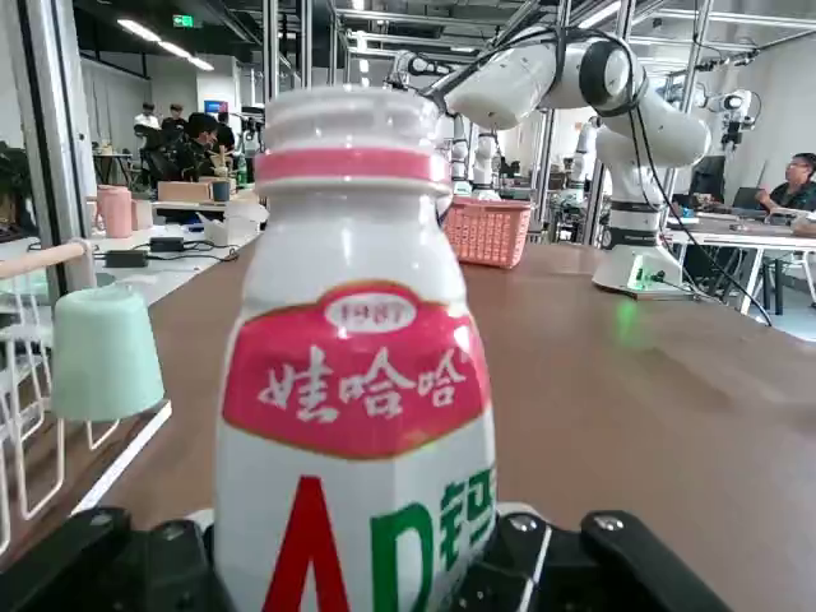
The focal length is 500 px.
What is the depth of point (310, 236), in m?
0.09
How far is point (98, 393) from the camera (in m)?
0.35
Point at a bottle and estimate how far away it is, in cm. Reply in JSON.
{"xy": [356, 381], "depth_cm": 8.1}
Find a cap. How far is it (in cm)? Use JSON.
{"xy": [351, 116], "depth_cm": 8.8}
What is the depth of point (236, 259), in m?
1.26
